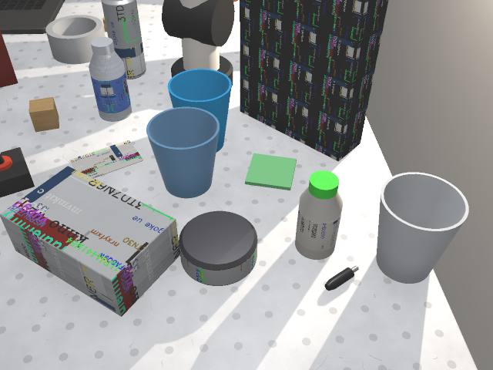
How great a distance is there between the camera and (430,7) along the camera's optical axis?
1329 millimetres

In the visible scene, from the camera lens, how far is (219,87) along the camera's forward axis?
690 millimetres

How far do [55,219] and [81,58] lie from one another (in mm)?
453

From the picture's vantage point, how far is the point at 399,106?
5.185ft

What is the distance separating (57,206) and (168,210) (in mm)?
133

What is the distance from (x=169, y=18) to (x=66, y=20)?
28.3 cm

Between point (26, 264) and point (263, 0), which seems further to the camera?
point (263, 0)

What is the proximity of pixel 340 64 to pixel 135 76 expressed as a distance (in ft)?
1.270

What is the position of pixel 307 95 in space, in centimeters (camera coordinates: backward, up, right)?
(-66.7, 11.9, 8.1)

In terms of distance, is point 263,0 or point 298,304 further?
point 263,0

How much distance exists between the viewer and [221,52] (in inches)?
36.50

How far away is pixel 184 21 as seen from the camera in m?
0.733

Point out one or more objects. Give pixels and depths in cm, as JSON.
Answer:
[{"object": "block", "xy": [44, 114], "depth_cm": 72.4}]

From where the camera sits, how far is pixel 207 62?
0.782m

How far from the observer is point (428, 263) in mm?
510

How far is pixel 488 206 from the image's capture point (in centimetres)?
108.5

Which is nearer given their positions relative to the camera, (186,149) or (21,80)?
(186,149)

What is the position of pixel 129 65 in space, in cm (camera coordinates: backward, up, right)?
(-83.0, 19.8, -19.2)
